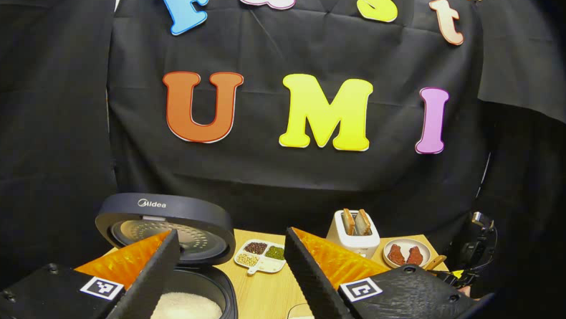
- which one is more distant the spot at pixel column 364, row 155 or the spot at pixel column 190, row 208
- The spot at pixel column 364, row 155
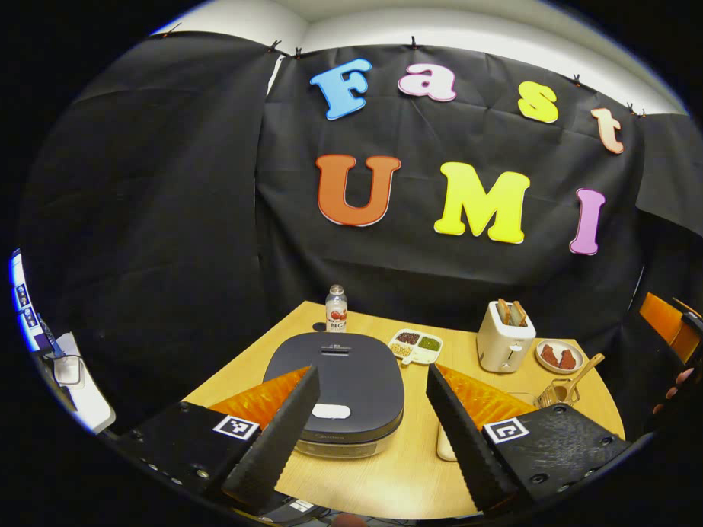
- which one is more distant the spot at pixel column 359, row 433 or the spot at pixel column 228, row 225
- The spot at pixel column 228, row 225
